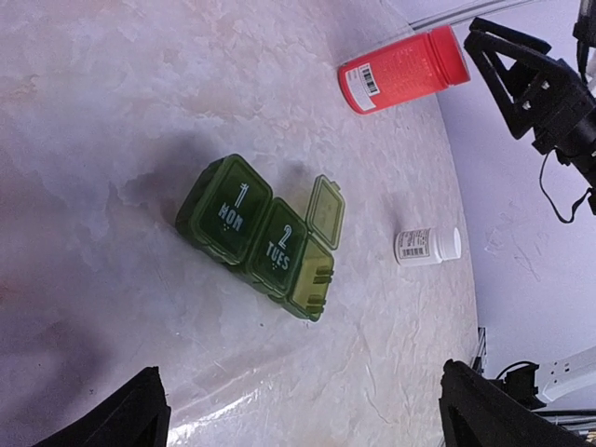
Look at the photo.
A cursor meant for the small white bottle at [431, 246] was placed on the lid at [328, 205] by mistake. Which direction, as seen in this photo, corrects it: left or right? right
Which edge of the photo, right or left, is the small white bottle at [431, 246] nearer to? right
